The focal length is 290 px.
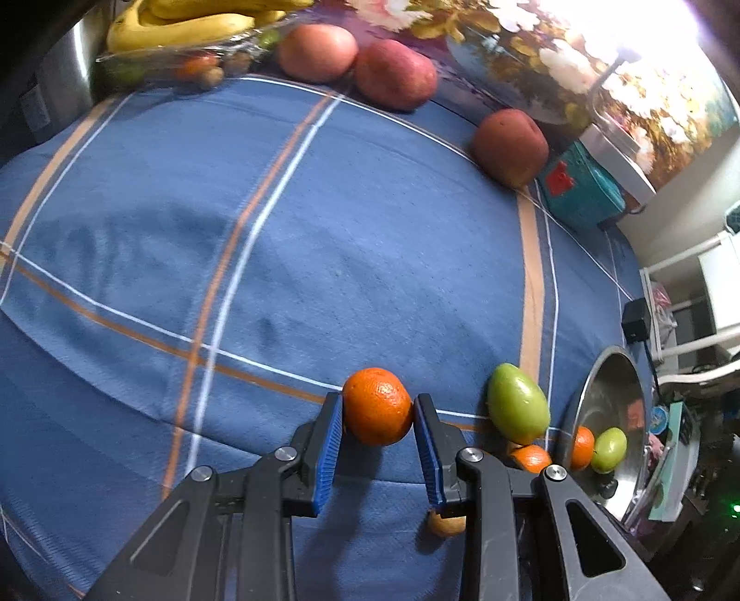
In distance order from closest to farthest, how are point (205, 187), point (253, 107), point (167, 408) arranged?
point (167, 408) → point (205, 187) → point (253, 107)

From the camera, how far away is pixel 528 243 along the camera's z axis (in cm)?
22.0

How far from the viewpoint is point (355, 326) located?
150 mm

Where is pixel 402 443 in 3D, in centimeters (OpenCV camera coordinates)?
(1.5, 6.4, 14.5)

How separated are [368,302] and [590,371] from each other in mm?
187

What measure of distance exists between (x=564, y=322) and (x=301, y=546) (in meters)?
0.26

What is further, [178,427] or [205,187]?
[205,187]

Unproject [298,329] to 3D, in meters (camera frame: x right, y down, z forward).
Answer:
(-0.038, 0.002, 0.140)

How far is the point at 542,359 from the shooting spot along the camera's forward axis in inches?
7.74

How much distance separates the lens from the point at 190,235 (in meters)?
0.13

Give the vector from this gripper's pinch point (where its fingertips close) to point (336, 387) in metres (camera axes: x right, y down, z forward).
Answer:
(-0.019, -0.004, 0.009)

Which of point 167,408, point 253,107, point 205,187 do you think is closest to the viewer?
point 167,408

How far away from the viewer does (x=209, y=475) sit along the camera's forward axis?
6.2 centimetres

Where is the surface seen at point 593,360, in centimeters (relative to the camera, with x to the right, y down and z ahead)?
(22.9, 3.6, 23.1)

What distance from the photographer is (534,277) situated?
21.2 cm

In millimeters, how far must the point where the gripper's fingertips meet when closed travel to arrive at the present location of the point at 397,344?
38

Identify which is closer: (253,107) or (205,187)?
(205,187)

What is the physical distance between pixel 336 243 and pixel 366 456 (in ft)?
0.39

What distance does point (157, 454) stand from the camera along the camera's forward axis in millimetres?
99

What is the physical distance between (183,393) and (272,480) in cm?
8.1

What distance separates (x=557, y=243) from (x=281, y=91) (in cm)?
30.1

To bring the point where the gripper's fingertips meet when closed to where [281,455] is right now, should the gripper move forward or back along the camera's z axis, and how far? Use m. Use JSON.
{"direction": "back", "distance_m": 0.055}

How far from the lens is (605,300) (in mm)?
275

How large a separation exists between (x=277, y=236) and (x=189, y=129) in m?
0.12

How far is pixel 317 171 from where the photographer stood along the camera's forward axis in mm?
163

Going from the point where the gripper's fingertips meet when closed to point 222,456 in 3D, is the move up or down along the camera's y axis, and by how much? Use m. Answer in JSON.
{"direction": "down", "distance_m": 0.028}

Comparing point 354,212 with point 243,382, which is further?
point 354,212
